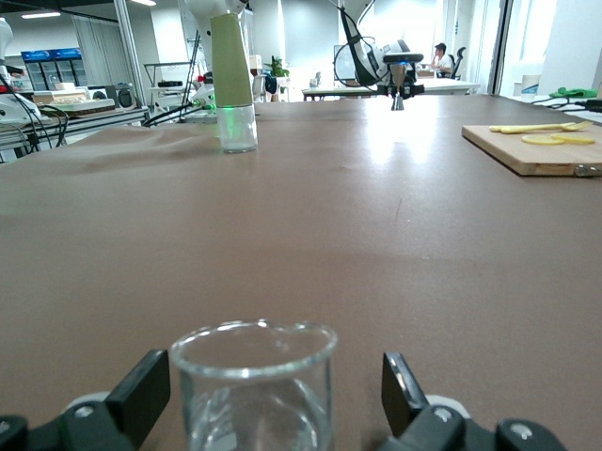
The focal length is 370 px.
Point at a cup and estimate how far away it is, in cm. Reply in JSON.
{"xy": [256, 376], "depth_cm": 16.5}
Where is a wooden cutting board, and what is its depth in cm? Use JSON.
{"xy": [525, 159], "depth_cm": 46.8}
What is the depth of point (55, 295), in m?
0.249
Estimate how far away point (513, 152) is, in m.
0.505
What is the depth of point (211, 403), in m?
0.156
